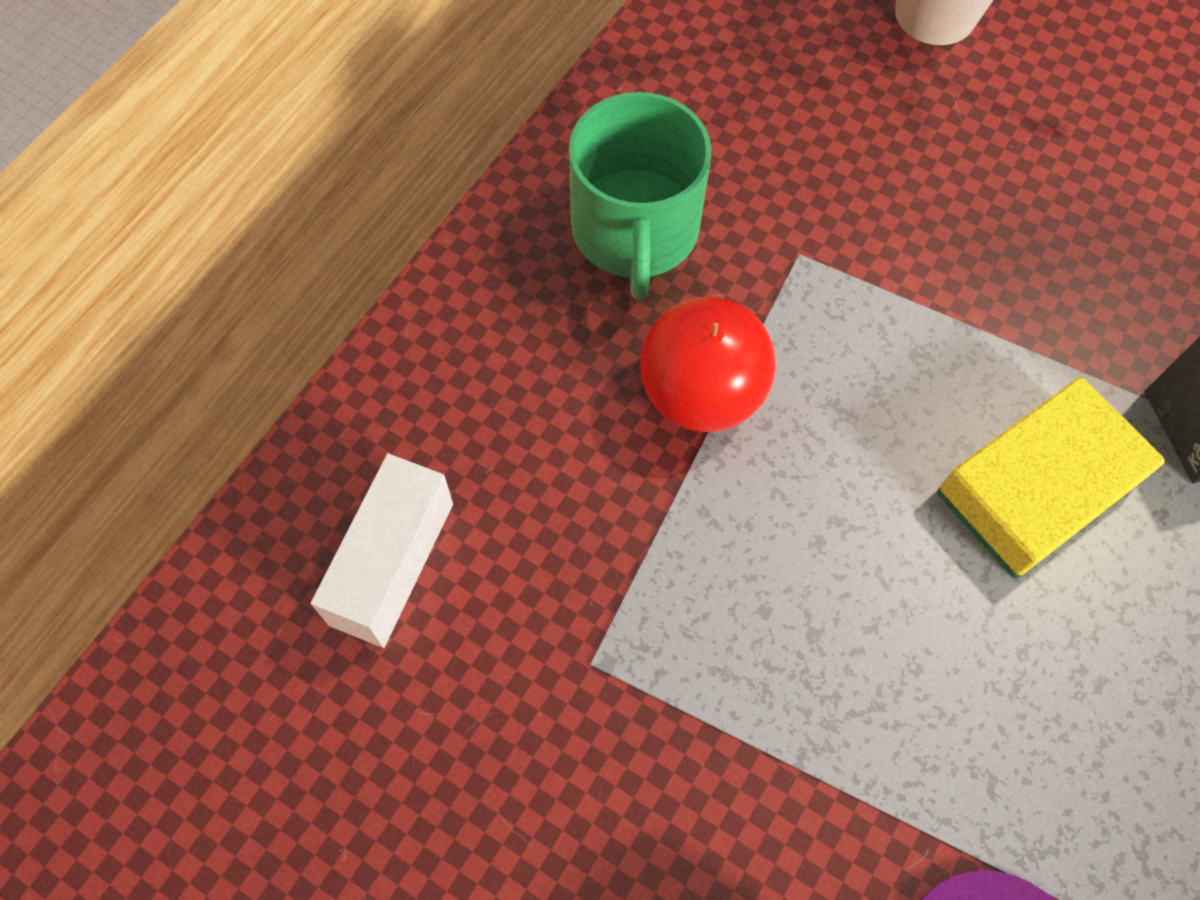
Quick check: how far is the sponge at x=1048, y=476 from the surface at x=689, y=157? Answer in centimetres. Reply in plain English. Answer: 28.9 cm
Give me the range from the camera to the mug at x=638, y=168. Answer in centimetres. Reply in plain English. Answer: Approximately 74.8 cm.
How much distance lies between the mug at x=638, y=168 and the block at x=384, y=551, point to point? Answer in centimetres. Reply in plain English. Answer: roughly 31.6 cm
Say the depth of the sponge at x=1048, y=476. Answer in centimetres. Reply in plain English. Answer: Close to 63.0 cm.
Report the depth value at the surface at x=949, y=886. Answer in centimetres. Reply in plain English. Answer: 57.3 cm.
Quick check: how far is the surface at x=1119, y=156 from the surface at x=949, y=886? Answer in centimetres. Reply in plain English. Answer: The distance is about 49.3 cm.
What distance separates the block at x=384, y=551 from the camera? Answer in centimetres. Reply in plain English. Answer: It's 59.9 cm away.
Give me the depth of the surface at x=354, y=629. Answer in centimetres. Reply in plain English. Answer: It's 60.7 cm away.
